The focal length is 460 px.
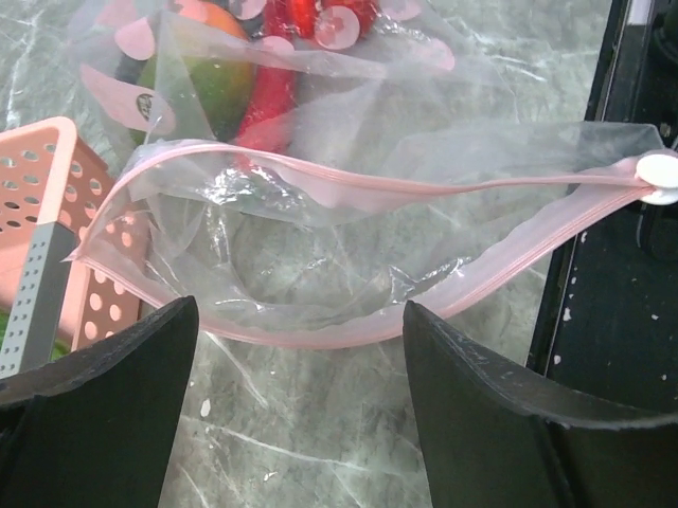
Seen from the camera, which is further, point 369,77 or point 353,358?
point 369,77

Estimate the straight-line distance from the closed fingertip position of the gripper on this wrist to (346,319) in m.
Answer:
0.078

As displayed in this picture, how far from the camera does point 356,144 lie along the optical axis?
27.1 centimetres

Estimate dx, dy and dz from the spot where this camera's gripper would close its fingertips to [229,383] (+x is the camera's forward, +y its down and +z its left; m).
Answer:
(0.076, 0.046, 0.042)

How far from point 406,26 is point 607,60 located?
4.70 inches

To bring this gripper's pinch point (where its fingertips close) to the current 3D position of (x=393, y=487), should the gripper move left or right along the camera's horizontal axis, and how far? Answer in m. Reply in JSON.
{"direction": "right", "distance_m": 0.035}

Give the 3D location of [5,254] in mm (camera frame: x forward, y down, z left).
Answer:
(303, 0, 230)

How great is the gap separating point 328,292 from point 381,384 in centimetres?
5.3

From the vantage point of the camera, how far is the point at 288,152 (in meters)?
0.280

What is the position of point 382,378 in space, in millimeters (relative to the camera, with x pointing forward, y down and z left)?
(208, 56, -20)

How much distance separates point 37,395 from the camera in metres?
0.067

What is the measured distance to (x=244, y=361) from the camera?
228mm

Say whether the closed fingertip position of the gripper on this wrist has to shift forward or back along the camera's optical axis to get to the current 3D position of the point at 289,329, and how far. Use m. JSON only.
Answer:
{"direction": "forward", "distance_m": 0.075}

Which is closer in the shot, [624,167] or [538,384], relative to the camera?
[538,384]

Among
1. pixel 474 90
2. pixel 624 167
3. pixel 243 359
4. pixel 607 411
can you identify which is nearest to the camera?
pixel 607 411

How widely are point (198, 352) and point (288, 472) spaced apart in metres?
0.077

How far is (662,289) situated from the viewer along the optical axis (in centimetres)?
19.3

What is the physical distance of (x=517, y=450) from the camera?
65 millimetres

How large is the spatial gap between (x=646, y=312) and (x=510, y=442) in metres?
0.160

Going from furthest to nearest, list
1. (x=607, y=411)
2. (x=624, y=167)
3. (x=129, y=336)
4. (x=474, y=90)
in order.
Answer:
(x=474, y=90) > (x=624, y=167) > (x=129, y=336) > (x=607, y=411)

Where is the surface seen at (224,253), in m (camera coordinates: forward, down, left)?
(0.258, 0.000, 0.065)

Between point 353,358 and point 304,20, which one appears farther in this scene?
point 304,20

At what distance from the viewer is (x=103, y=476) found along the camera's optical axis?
0.272ft

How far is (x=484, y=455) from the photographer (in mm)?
77

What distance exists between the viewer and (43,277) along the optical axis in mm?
175

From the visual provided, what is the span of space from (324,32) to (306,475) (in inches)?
9.35

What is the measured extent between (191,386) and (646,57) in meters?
0.286
